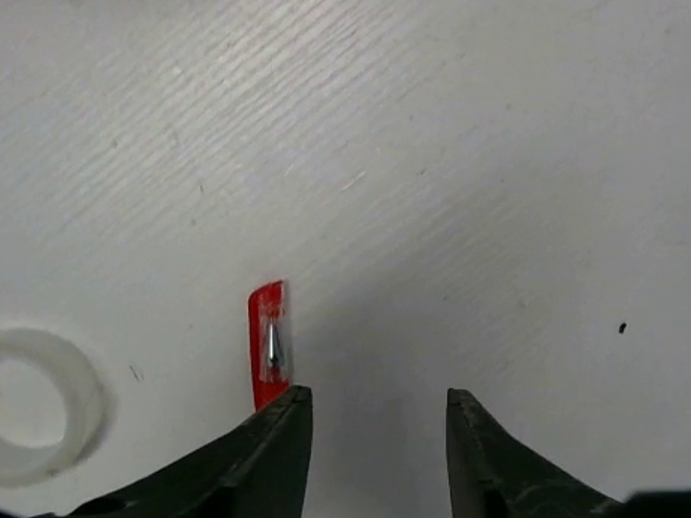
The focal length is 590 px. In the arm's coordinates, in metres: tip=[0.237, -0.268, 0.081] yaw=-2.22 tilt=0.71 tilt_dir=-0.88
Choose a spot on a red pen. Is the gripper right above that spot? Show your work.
Red pen: pixel (271, 337)
Going straight down, the gripper lands at: (349, 341)
Gap right in the image: about -0.029 m
Gap up in the image: about 0.003 m
Image right, in the arm's axes = (cos(yaw), sin(yaw)) = (cos(-2.22), sin(-2.22)) = (-0.605, -0.797)
Image up, in the arm's axes = (-sin(yaw), cos(yaw)) = (0.797, -0.605)
Move = gap right * image right + gap up * image up = -0.029 * (-0.605, -0.797) + 0.003 * (0.797, -0.605) = (0.020, 0.021) m
Target = tip + move = (0.237, -0.268) + (0.020, 0.021) = (0.257, -0.247) m
Distance to move = sqrt(0.020^2 + 0.021^2) = 0.029 m
Lined up (within 0.02 m)? 0.029 >= 0.02, so no
